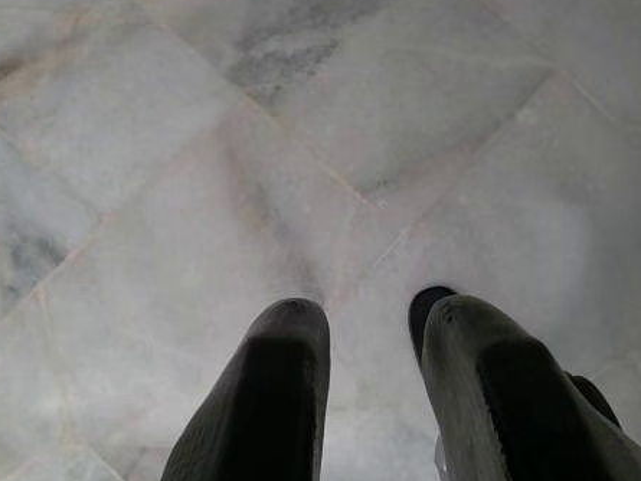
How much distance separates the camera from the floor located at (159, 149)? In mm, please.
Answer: 729 mm
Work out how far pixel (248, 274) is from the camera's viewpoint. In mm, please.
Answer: 701 mm
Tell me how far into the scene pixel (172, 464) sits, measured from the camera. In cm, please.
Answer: 7.0 cm
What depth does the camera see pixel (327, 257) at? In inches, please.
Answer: 26.9 in
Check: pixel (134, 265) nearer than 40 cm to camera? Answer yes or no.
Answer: no
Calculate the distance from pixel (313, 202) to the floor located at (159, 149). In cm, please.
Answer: 20.4 cm
